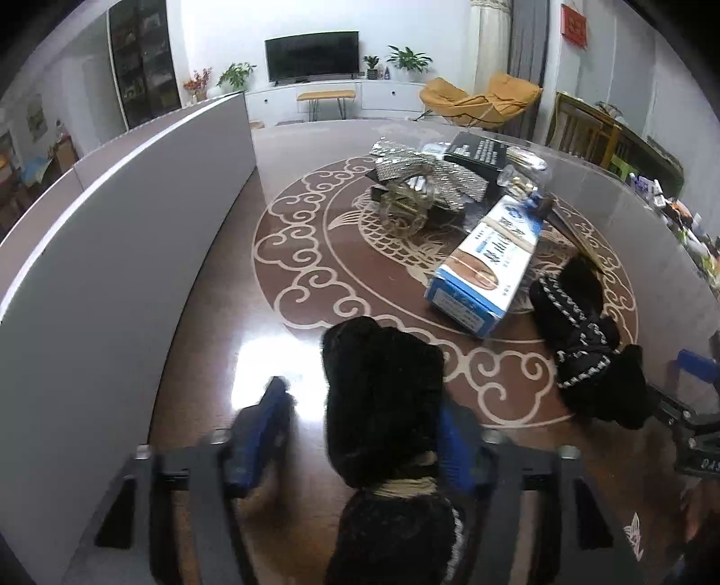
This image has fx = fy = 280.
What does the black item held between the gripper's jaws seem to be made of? It seems to be made of soft, fuzzy fabric.
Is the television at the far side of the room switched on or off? Off, with a dark screen
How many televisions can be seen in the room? One
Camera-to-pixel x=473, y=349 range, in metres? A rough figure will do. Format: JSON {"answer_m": 0.13}
